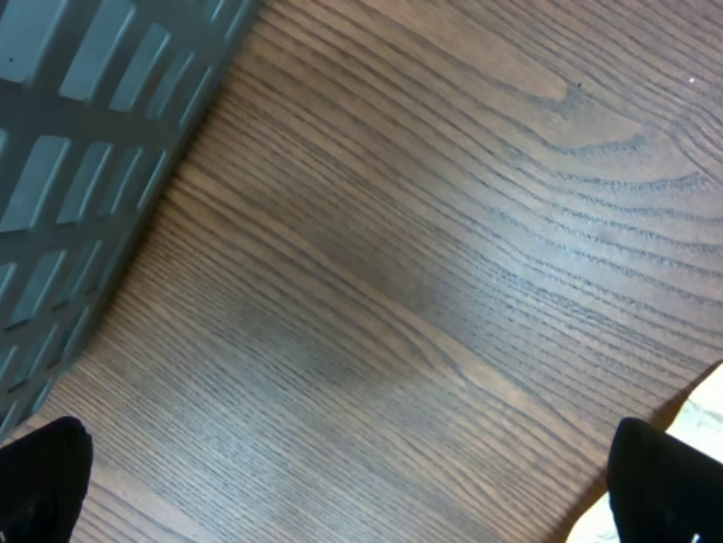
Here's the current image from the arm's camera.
| the surface at (x=514, y=493) or the surface at (x=59, y=219) in front | The surface at (x=59, y=219). |
| the surface at (x=643, y=501) or the surface at (x=18, y=264) in front | The surface at (x=643, y=501). |
| the surface at (x=80, y=199) or the surface at (x=665, y=332) in front | The surface at (x=80, y=199). |
| the surface at (x=648, y=150) depth value | 21.9cm. |
| point-to-point distance the surface at (x=648, y=150)–the surface at (x=80, y=199) | 22.6cm. |
